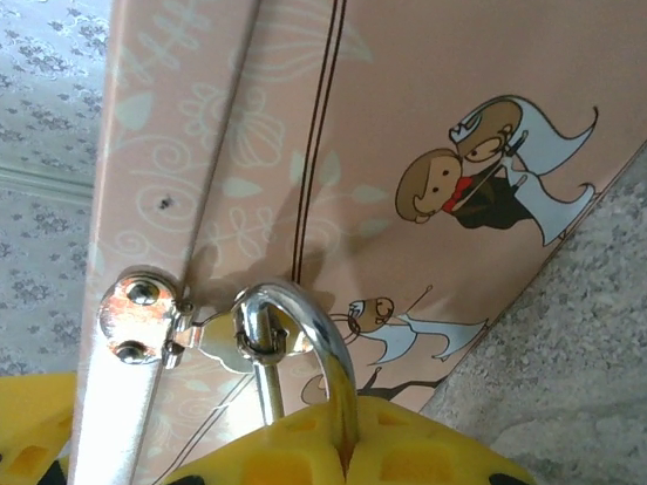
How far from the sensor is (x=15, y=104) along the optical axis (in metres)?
0.627

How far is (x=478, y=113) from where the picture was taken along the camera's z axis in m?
0.069

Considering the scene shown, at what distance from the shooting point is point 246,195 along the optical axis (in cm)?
7.0

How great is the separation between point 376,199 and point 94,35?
1.872 ft

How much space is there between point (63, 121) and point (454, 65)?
2.360 ft

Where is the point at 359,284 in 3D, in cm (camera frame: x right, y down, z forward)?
(0.7, 0.8, 8.8)

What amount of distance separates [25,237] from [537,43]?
2.701ft

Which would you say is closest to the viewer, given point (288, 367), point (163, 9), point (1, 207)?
point (163, 9)

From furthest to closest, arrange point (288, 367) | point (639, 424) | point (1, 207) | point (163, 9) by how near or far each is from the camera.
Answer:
point (1, 207) > point (288, 367) > point (639, 424) > point (163, 9)

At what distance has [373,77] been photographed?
0.062 metres

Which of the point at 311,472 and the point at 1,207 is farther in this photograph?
the point at 1,207

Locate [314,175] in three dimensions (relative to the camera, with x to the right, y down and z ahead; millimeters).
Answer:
(-1, -10, 70)

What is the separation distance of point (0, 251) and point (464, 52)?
2.675ft

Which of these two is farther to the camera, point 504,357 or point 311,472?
point 504,357

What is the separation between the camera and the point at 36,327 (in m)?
0.679

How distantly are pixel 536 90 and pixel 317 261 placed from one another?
45 mm

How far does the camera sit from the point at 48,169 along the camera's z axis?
753 millimetres

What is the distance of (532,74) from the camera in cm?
6.6

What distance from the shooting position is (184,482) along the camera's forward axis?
6.3cm

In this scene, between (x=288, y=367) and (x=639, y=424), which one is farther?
(x=288, y=367)

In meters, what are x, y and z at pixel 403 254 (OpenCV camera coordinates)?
(0.015, 0.002, 0.085)

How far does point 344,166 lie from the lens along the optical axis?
0.070 metres
